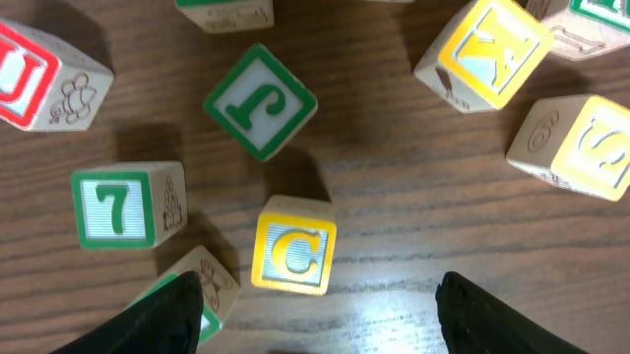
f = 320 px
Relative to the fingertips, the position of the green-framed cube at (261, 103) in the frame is higher.
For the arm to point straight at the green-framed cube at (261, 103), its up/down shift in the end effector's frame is 4.6 cm up.
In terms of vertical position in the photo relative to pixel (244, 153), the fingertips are further down.
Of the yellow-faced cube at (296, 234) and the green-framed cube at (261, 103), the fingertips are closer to the yellow-faced cube.
